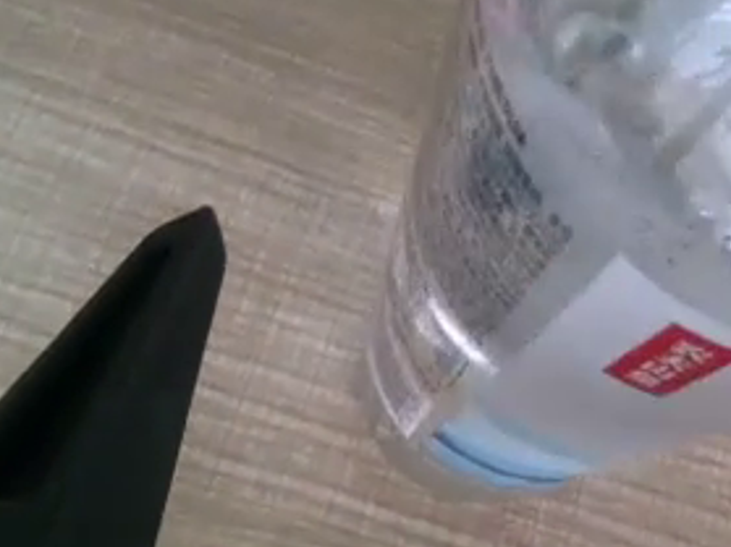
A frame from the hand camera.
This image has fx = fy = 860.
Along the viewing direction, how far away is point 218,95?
about 22.5 cm
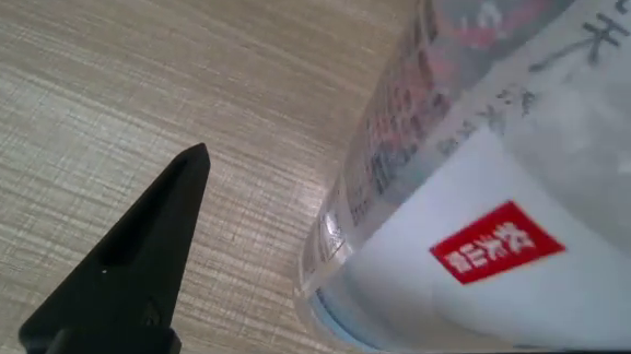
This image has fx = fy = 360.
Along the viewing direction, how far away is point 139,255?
about 8.0 cm
